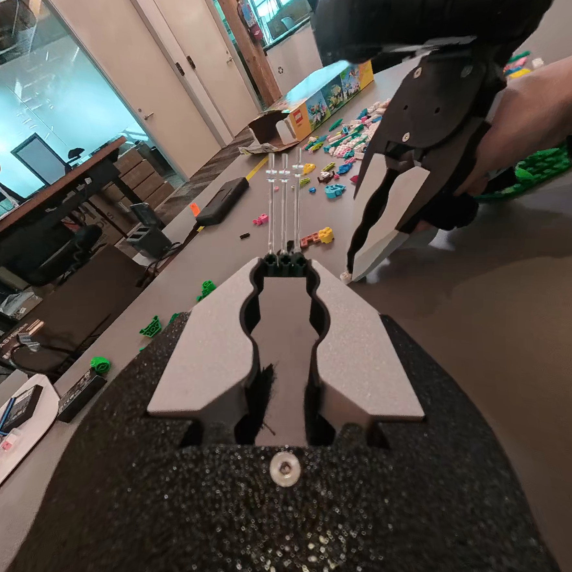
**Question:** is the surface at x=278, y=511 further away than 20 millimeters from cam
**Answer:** yes

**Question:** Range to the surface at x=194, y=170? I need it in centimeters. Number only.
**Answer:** 410.6

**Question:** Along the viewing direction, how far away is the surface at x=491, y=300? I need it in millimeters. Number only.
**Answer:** 179

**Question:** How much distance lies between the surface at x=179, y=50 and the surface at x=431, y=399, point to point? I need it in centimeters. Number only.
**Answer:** 515.1

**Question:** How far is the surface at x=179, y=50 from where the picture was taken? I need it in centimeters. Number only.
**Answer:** 367.9

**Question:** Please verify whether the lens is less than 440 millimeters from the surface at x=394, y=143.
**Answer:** yes

